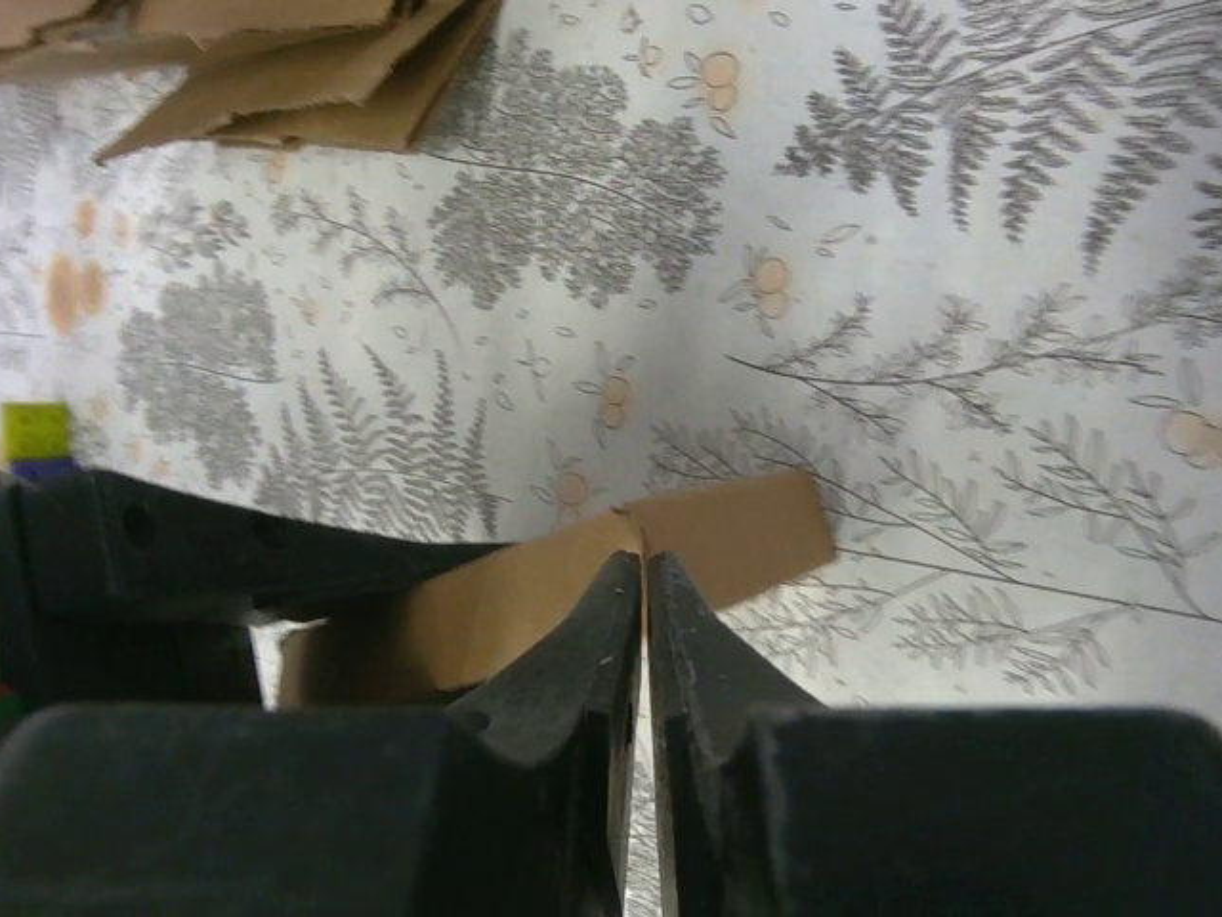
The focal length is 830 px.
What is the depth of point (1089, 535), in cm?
18.5
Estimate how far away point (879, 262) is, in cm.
20.8
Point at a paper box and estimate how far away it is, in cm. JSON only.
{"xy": [411, 650], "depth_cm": 19.1}
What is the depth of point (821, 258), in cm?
21.6
